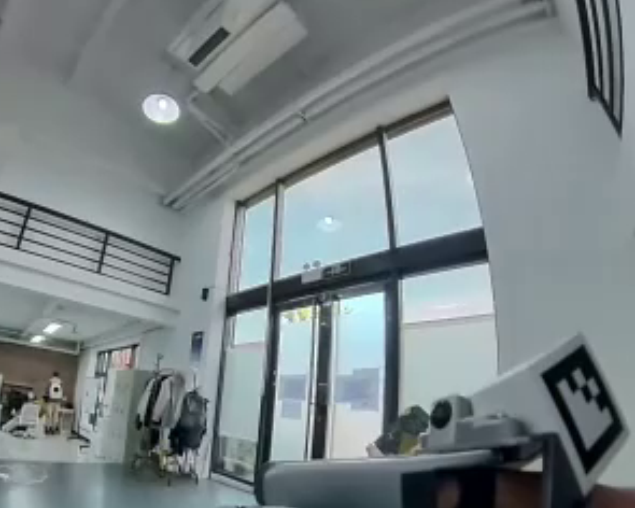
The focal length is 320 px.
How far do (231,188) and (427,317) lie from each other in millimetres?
3505

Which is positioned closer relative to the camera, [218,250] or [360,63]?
[360,63]

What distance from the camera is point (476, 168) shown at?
9.803ft

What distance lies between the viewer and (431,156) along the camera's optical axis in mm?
3716

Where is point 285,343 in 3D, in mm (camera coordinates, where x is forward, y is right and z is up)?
(3797, -363, -1057)

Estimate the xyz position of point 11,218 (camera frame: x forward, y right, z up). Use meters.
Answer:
(3.407, -4.148, 0.814)

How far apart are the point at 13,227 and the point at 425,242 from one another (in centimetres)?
512.6

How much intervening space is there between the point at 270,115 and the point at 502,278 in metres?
3.804

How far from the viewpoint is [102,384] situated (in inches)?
199.79

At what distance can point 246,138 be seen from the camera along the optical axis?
4.639 meters

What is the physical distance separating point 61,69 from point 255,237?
14.034ft

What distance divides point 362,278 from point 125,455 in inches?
164.68

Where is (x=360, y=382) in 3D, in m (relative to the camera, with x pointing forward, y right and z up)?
(3.096, 0.467, -1.232)

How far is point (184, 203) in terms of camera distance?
216.70 inches

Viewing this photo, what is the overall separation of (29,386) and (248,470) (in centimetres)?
604.5

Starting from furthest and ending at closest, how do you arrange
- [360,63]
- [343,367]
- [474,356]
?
1. [360,63]
2. [343,367]
3. [474,356]

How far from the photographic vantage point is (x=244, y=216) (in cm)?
528.5

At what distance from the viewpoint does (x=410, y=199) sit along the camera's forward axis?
3637 millimetres

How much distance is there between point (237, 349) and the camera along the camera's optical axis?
4.217 metres

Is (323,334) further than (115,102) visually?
No

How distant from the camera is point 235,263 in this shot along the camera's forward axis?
490.6 cm

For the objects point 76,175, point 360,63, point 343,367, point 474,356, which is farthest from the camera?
point 76,175

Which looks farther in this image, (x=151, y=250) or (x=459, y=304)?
(x=151, y=250)
